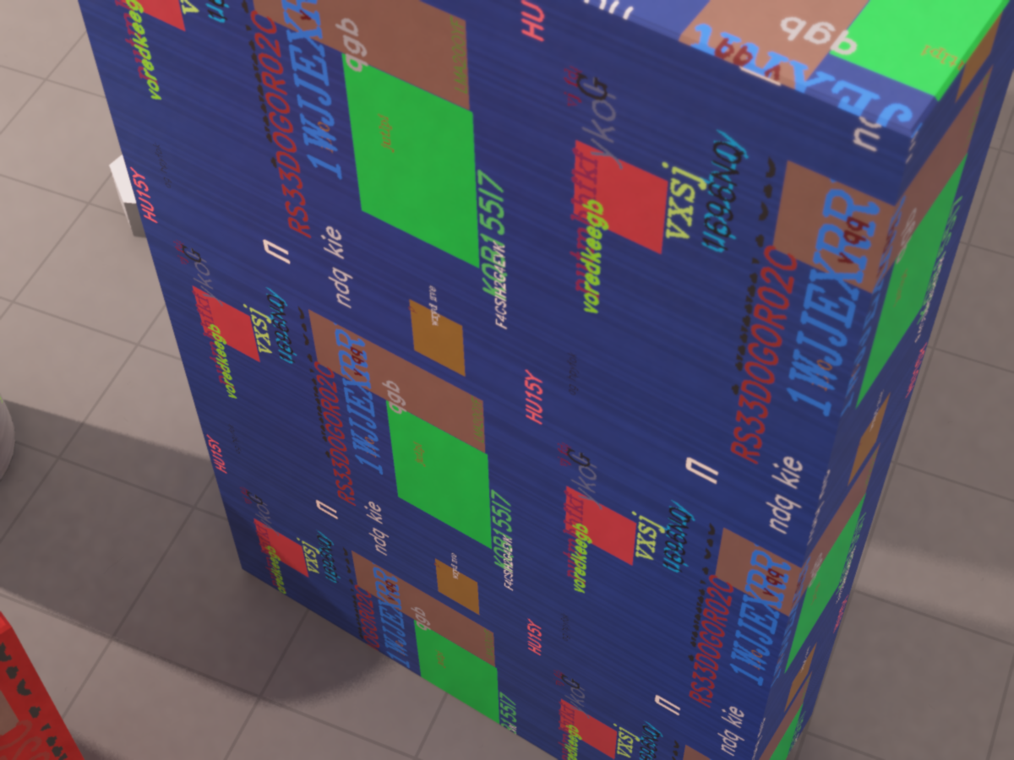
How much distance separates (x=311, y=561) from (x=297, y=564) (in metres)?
0.011

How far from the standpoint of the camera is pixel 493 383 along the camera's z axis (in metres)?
0.382

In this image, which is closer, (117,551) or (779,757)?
(779,757)

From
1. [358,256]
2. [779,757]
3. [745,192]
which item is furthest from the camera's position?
[779,757]

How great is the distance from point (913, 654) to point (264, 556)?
22.1 centimetres

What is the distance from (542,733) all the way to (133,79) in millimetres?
250

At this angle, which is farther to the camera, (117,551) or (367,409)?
(117,551)

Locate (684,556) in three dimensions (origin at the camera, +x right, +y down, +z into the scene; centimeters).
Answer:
(4.2, 4.2, 38.8)

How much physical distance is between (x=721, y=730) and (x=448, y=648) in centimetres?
10.5

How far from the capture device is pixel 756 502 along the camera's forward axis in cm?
35.3

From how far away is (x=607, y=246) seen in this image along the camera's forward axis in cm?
31.9

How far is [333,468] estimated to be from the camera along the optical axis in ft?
1.532

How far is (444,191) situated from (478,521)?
12.6cm

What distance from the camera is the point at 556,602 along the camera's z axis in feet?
1.461

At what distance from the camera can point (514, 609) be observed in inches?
18.28

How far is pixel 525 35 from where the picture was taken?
289mm

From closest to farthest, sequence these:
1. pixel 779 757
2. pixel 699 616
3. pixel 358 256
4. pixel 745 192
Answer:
pixel 745 192, pixel 358 256, pixel 699 616, pixel 779 757

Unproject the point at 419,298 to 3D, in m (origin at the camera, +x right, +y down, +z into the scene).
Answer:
(-0.020, -0.019, 0.374)

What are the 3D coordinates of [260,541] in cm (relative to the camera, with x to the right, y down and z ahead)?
(-8.2, 5.4, 54.2)

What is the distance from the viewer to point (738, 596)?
387 millimetres

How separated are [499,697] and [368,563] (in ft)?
0.204

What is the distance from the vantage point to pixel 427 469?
0.433 metres
